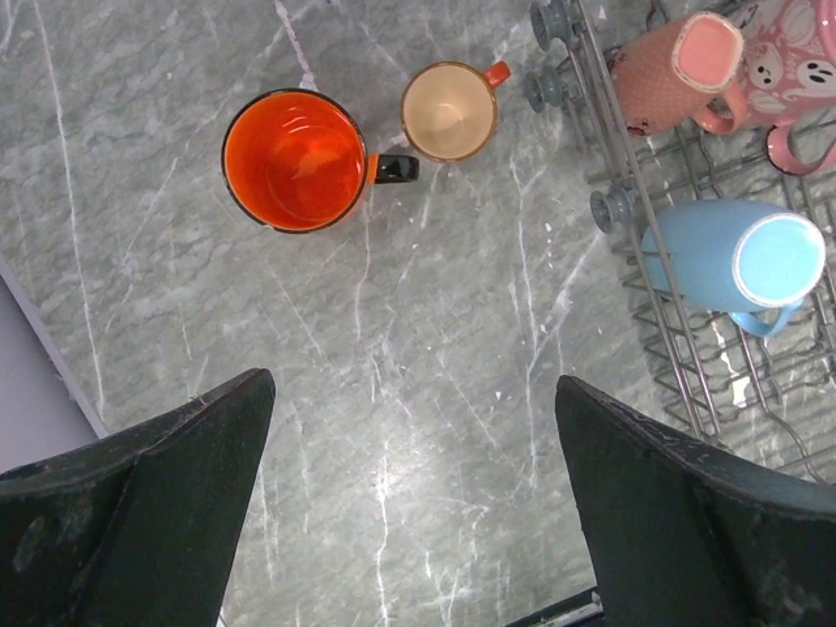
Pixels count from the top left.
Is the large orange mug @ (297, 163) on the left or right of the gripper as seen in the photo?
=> Left, judging by the image.
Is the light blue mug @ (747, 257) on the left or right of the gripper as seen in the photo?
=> Right, judging by the image.
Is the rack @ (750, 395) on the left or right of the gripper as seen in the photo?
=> Right, judging by the image.
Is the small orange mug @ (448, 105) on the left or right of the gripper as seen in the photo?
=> Right, judging by the image.
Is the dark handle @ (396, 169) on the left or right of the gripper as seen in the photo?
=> Left, judging by the image.
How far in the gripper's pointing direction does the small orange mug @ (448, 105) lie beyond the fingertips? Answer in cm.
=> The small orange mug @ (448, 105) is 24.9 centimetres ahead.
